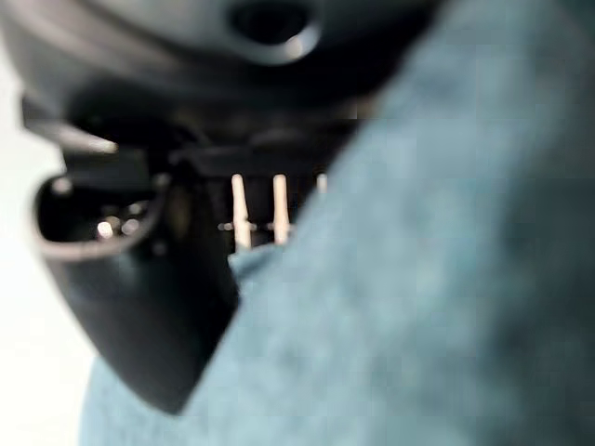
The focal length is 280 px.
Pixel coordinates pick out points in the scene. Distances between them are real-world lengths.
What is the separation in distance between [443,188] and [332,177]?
2.6cm

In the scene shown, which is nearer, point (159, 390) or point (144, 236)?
point (144, 236)

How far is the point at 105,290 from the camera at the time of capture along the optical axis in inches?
2.71

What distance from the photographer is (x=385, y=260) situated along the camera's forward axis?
66 mm

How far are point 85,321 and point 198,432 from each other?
0.155 ft

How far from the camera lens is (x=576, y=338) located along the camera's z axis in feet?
0.171

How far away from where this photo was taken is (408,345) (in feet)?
0.198

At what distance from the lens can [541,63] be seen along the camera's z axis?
5.7cm

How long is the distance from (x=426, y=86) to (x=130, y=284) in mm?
82

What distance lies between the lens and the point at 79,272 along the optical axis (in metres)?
0.067

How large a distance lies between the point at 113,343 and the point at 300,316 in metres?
0.053

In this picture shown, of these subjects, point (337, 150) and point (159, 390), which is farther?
point (159, 390)

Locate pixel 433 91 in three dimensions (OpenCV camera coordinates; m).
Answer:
(0.030, -0.031, 0.061)

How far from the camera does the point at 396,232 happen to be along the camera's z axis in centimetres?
6.5

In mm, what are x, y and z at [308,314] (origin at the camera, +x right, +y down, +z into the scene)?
(3, 21, 73)

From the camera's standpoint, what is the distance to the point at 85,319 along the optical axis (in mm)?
75

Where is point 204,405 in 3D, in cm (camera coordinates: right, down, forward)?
(-2.8, 5.3, 8.6)

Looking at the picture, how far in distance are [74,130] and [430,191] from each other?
0.081m

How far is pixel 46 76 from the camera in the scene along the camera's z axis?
50 millimetres
